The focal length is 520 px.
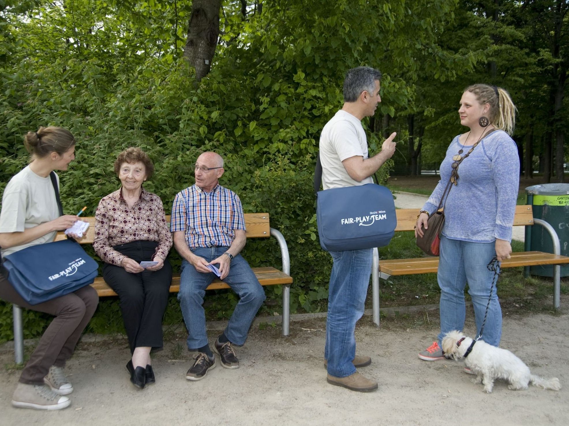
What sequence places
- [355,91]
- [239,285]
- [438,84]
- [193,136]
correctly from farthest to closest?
[438,84]
[193,136]
[239,285]
[355,91]

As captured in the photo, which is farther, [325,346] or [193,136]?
[193,136]

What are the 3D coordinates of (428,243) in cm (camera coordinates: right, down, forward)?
(110, 24, 400)

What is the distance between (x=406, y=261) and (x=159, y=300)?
2.68m

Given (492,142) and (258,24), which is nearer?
(492,142)

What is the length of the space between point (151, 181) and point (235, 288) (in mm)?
1470

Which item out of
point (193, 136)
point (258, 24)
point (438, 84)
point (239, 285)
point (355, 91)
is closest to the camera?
point (355, 91)

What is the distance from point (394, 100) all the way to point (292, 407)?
4961mm

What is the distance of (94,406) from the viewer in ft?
11.1

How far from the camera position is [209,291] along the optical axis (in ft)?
16.4

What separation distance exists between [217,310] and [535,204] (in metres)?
4.19

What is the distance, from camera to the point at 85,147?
5691mm

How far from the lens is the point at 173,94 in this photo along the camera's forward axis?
6727 mm

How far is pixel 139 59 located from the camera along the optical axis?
10555mm

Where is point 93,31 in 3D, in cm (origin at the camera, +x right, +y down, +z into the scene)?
(-443, -421, 1215)

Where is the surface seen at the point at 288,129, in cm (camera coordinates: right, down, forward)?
(4, -102, 638)

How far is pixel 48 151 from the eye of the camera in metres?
3.57

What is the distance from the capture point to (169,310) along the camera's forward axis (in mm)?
4840

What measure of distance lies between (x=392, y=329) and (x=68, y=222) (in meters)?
3.02

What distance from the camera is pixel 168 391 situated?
362 cm

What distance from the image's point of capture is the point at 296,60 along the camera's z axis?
270 inches

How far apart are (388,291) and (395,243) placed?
198 centimetres

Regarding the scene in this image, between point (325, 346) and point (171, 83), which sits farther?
point (171, 83)
